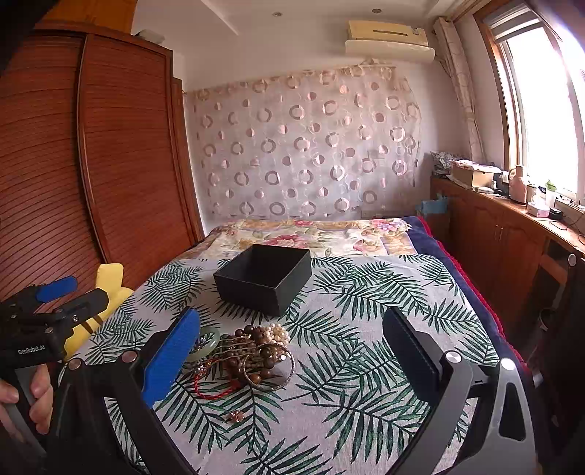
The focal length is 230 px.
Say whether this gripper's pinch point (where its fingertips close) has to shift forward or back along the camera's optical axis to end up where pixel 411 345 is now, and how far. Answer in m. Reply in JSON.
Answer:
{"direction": "back", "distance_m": 0.056}

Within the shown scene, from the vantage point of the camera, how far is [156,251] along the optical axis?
43.74 inches

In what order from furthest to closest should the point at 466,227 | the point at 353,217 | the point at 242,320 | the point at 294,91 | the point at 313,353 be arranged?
1. the point at 353,217
2. the point at 294,91
3. the point at 466,227
4. the point at 242,320
5. the point at 313,353

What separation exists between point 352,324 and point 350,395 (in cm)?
11.4

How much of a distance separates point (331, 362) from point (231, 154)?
2257 millimetres

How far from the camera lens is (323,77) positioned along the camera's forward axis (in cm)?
166.5

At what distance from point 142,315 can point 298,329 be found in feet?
1.011

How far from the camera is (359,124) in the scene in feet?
5.924

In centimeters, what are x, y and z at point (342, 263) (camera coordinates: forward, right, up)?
(46.2, 10.6, -3.5)

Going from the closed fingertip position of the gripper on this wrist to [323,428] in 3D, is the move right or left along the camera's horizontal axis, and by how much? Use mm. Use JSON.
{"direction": "right", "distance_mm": 30}

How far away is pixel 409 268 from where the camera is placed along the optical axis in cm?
40.3

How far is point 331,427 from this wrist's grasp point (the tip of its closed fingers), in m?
0.153

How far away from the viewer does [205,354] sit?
9.80 inches

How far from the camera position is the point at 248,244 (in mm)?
1326

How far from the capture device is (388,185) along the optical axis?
1975mm

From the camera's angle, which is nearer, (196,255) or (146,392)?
(146,392)

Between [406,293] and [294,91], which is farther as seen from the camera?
[294,91]

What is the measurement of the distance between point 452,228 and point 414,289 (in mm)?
1658

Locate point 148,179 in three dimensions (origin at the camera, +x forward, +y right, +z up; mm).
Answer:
(1030, -795, 373)

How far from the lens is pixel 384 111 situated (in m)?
1.696

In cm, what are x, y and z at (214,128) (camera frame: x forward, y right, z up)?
(201.0, -80.1, 123.1)

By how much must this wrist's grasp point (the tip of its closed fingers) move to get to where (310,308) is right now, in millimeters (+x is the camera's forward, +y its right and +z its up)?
(217, 29, -61)

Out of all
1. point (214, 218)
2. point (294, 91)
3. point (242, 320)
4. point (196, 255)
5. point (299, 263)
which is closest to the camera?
point (242, 320)

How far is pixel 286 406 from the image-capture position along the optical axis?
0.647ft

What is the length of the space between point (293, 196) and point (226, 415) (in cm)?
213.4

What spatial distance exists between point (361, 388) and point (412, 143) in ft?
7.262

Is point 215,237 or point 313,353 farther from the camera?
point 215,237
